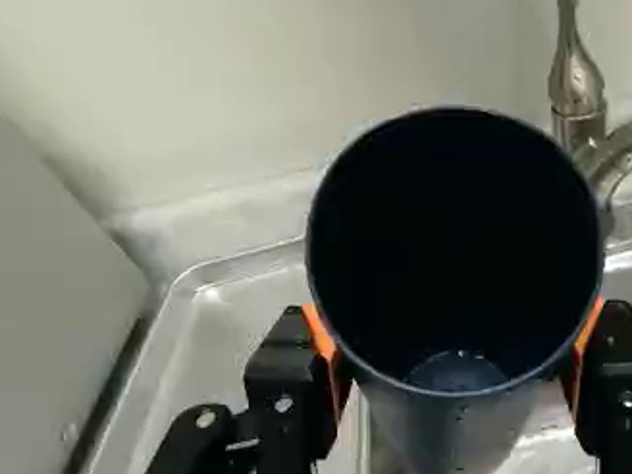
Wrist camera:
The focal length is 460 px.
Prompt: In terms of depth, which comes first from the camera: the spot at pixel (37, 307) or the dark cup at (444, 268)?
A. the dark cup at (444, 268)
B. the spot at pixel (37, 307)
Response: A. the dark cup at (444, 268)

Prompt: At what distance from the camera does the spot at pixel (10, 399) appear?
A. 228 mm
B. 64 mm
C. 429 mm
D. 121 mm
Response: C. 429 mm

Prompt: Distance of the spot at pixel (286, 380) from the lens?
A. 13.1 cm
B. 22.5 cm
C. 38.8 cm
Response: A. 13.1 cm

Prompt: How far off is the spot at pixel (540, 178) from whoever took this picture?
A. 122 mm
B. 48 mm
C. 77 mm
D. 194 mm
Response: A. 122 mm

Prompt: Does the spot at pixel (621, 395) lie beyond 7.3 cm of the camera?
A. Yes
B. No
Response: A. Yes

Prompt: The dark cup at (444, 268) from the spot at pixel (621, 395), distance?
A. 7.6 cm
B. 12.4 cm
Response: A. 7.6 cm

